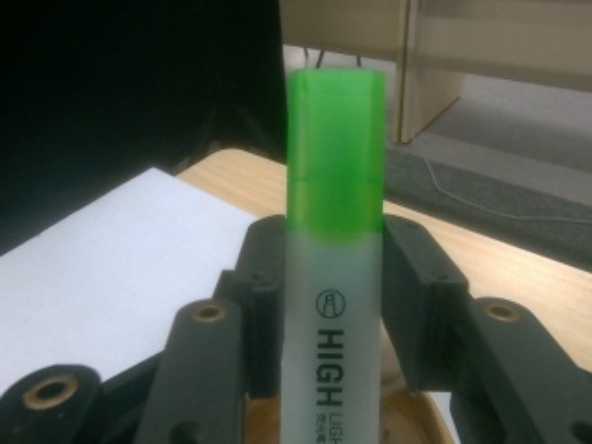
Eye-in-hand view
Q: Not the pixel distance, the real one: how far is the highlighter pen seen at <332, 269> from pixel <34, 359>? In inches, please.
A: Approximately 10.0 in.
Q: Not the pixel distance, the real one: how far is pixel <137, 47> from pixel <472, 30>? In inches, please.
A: Approximately 40.4 in.
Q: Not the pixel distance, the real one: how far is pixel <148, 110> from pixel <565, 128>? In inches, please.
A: Approximately 63.6 in.
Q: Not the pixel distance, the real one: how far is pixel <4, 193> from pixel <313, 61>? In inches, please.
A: Approximately 74.5 in.
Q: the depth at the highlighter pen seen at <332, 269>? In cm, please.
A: Approximately 9.1 cm.
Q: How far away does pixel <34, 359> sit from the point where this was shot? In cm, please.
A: Approximately 25.6 cm.
